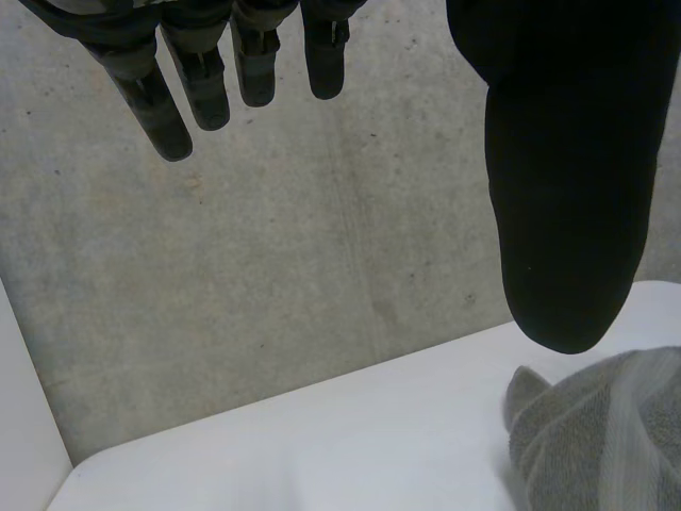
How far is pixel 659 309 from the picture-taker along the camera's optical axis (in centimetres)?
81.1

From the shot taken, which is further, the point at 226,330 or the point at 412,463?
the point at 226,330

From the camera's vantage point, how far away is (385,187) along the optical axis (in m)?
0.775

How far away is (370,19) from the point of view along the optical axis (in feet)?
2.388

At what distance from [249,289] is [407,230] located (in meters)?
0.312

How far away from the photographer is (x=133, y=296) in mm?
699

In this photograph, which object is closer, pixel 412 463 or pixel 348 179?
pixel 412 463

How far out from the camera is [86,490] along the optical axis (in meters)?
0.616

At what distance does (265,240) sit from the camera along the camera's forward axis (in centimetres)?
73.7

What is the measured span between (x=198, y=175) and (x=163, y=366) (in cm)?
33.8

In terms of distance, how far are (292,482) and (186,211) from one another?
450 millimetres

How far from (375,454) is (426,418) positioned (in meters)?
0.099

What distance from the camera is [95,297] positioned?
685 millimetres

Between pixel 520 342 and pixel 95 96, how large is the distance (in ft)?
2.791

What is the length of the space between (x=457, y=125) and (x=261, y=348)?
556 millimetres

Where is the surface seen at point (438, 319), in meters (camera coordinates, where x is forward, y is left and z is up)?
(0.837, -0.195, -0.122)

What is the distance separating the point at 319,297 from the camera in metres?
0.774

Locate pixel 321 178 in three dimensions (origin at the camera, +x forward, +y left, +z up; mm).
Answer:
(746, 35, 144)

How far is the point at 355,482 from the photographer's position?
21.14 inches

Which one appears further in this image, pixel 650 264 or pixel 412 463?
pixel 650 264

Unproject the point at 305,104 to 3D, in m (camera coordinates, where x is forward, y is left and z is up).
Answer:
(0.722, 0.062, 0.267)
